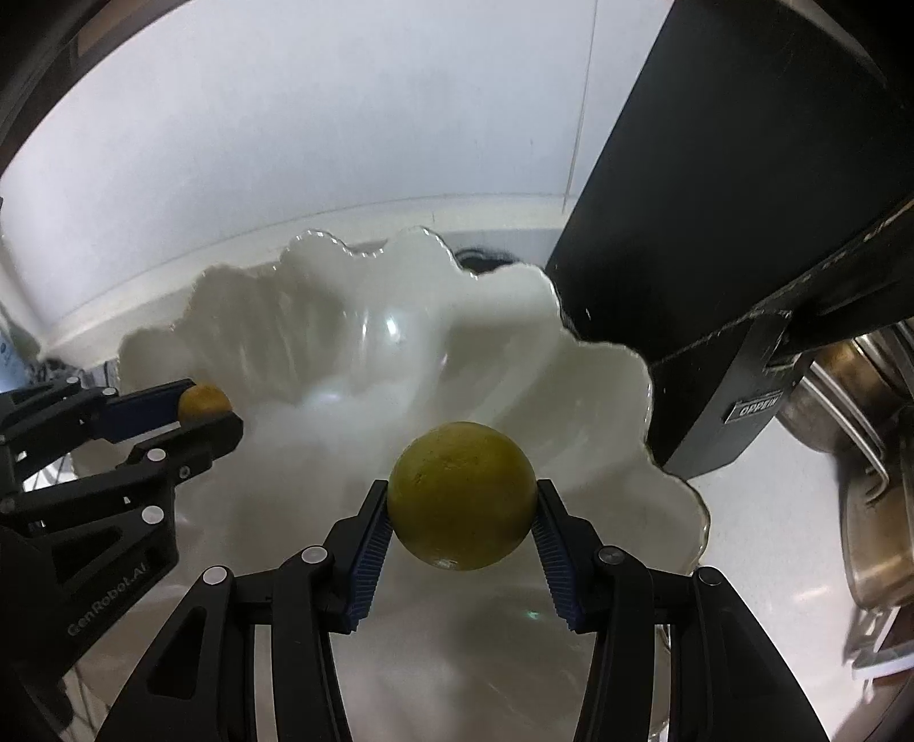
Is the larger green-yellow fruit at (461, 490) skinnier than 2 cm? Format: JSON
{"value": false}
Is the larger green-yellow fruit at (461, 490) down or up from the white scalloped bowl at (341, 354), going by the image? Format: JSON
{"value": "down"}
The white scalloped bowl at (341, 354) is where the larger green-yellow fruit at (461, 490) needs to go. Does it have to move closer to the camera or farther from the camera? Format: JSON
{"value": "farther"}
